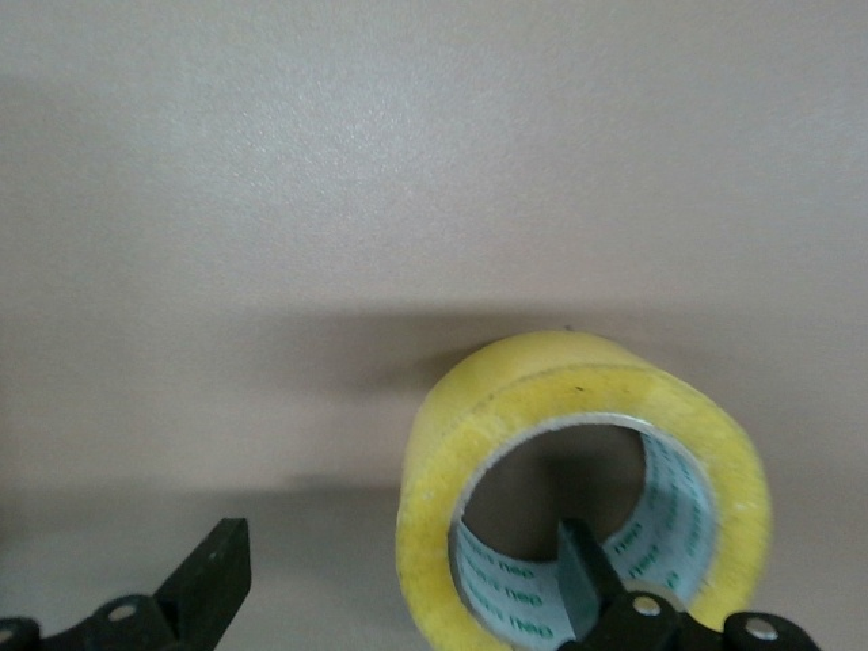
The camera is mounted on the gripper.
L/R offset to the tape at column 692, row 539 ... Right 9.0 cm
